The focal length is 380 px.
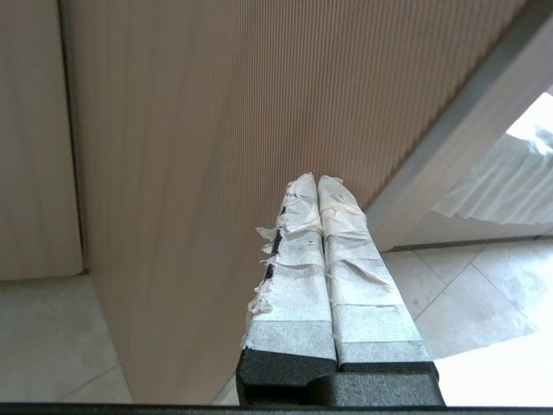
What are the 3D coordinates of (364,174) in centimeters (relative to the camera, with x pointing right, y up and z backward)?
(2.4, 0.9, -9.9)

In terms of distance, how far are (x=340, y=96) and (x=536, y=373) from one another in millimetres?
1344

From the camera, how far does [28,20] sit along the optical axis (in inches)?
15.08

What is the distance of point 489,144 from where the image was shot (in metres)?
0.825

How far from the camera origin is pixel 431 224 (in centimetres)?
109.9

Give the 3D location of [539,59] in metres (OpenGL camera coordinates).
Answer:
(0.455, 0.256, -0.630)

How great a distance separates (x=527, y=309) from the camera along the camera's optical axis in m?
1.244

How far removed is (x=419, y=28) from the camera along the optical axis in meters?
0.079

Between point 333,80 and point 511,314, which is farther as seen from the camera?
point 511,314

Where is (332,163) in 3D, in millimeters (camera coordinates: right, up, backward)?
(16, 13, -107)

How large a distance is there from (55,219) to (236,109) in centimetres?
61.9

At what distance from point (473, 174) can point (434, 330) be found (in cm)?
46.3

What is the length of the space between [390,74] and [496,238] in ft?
5.035

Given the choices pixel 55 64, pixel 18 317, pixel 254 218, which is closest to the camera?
pixel 254 218

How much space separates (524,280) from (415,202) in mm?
751

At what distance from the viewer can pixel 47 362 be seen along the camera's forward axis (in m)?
0.715

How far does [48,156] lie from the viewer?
1.734ft

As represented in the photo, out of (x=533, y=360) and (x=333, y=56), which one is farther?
(x=533, y=360)

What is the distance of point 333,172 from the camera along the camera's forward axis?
0.351 ft

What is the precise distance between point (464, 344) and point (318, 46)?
3.880 ft

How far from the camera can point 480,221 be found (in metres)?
1.185

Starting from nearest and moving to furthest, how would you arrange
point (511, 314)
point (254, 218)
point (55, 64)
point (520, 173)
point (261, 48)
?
1. point (261, 48)
2. point (254, 218)
3. point (55, 64)
4. point (520, 173)
5. point (511, 314)

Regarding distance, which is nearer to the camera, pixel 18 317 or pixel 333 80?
pixel 333 80
